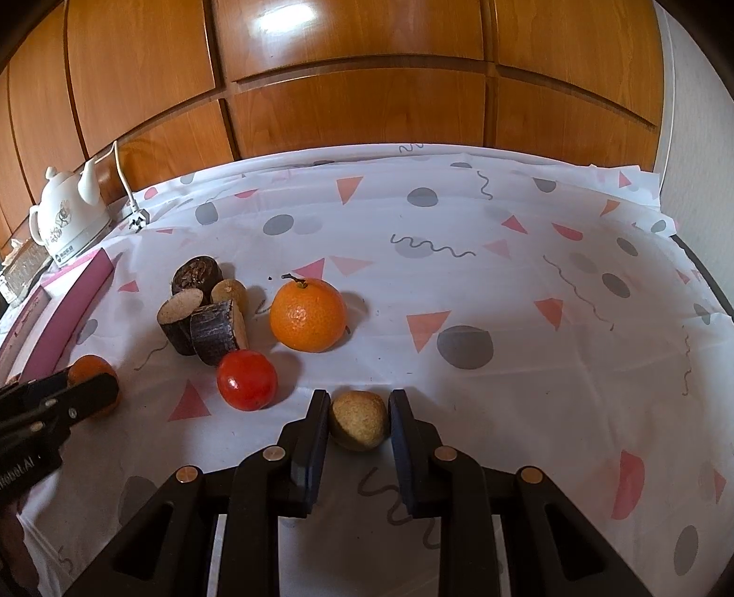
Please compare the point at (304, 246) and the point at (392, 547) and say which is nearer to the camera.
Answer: The point at (392, 547).
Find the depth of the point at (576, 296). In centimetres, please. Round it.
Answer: 17 centimeters.
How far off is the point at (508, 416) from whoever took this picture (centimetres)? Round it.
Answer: 11 centimeters.
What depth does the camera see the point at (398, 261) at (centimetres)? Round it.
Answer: 20 centimeters.
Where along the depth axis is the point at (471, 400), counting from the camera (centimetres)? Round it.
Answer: 12 centimeters.
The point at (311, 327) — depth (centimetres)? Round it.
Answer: 13 centimeters.
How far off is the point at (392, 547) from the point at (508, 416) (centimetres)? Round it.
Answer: 7 centimeters.
